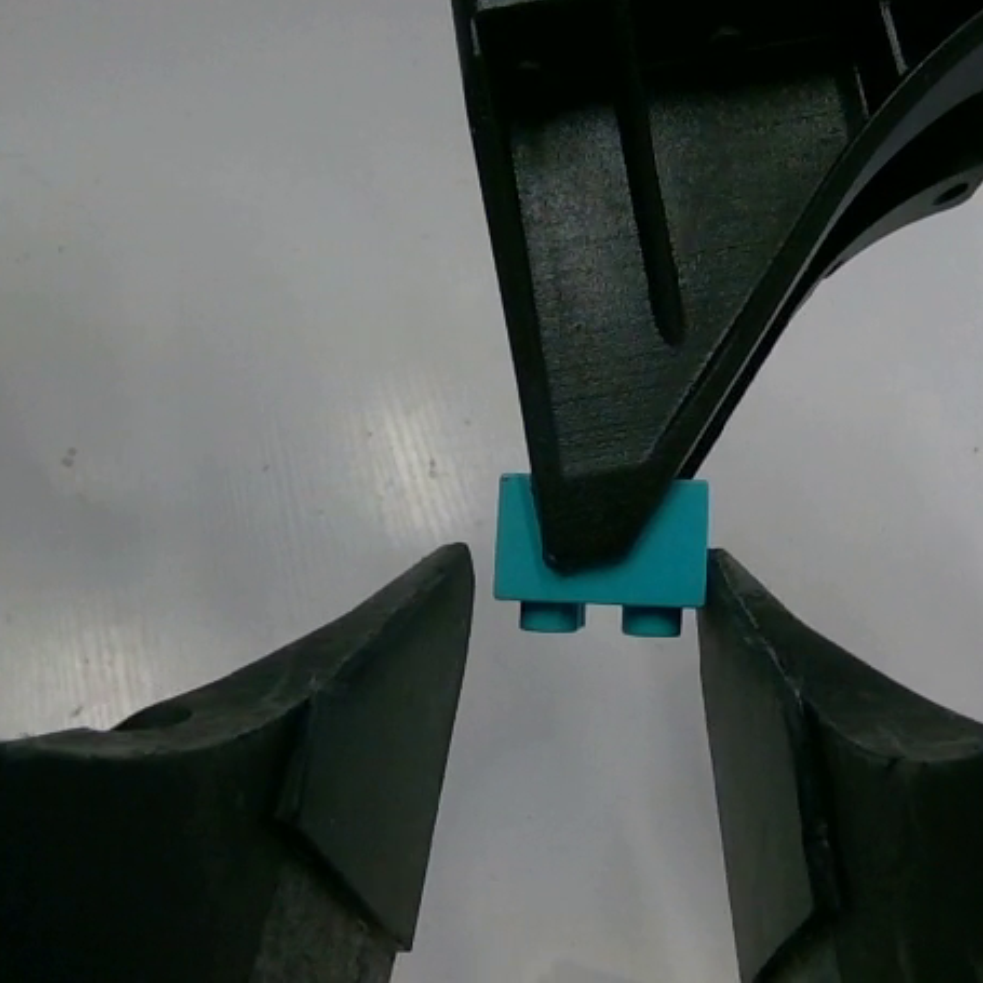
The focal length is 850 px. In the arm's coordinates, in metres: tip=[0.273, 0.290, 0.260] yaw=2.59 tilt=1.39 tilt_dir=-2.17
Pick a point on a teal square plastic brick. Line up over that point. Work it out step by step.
Teal square plastic brick: at (660, 582)
Where the gripper would land: (581, 565)
Error right in the image ≈ 0.009 m
Error up in the image ≈ -0.010 m
Image right, in the arm's axes = (cos(yaw), sin(yaw)) = (cos(2.59), sin(2.59)) = (-0.852, 0.524)
Image up, in the arm's axes = (-sin(yaw), cos(yaw)) = (-0.524, -0.852)
Move = error right × image right + error up × image up = 0.009 × (-0.852, 0.524) + (-0.010) × (-0.524, -0.852) = (-0.002, 0.013) m
New position = tip + move = (0.273, 0.290) + (-0.002, 0.013) = (0.271, 0.303) m
Distance to move = √((-0.002)² + 0.013²) = 0.013 m
Lined up already (within 0.02 m)? 0.013 < 0.02, so yes
